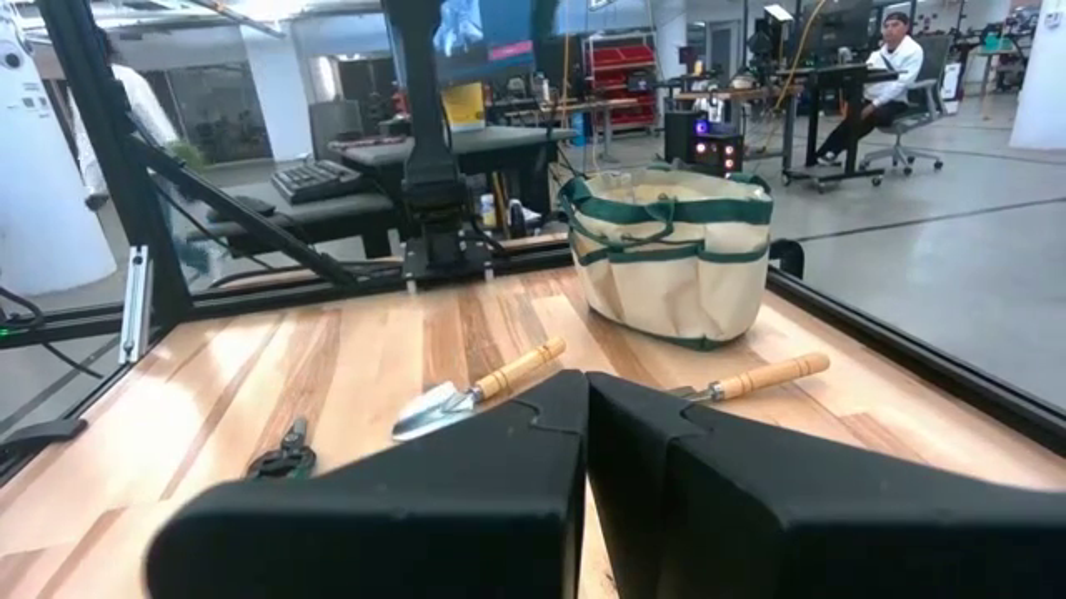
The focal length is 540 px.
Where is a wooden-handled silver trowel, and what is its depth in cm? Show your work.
Position in the image: (445, 405)
Opposite edges: (393, 425), (550, 360)
Size in pixels = √((550 − 393)² + (425 − 360)²) = 170 px
Actual size ≈ 15.0 cm
Depth = focal length × actual size / size in pixels = 540 × 15.0 / 170 = 47.6 cm
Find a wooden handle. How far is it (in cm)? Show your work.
Position in the image: (497, 381)
Opposite edges: (481, 392), (565, 344)
Size in pixels = √((565 − 481)² + (392 − 344)²) = 97 px
Actual size ≈ 9.0 cm
Depth = focal length × actual size / size in pixels = 540 × 9.0 / 97 = 50.1 cm
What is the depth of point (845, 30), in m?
4.02
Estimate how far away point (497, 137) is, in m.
1.17
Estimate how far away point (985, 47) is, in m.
4.60
